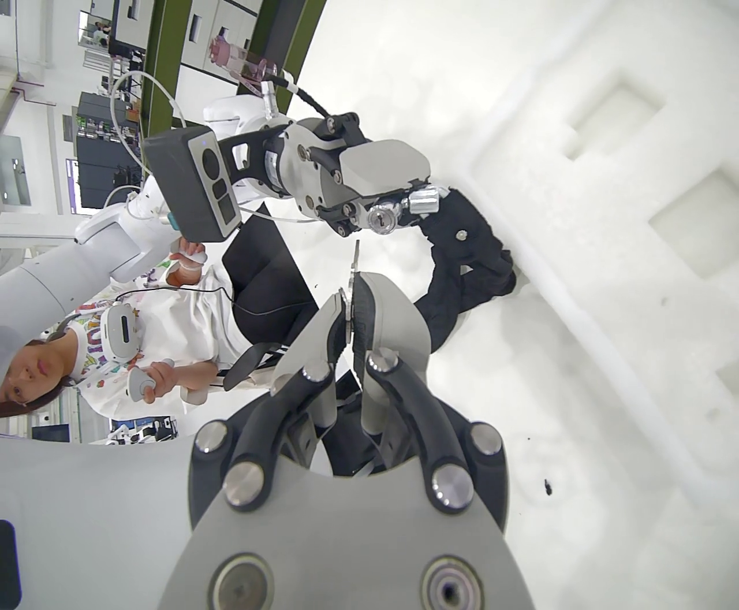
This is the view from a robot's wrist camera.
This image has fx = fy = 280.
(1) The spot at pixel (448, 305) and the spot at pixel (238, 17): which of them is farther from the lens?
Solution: spot at pixel (238, 17)
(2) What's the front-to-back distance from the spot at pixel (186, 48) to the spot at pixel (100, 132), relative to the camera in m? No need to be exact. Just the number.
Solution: 2.61
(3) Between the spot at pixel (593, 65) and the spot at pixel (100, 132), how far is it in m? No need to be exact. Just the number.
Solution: 5.87
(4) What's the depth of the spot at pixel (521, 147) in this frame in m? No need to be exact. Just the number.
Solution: 0.21
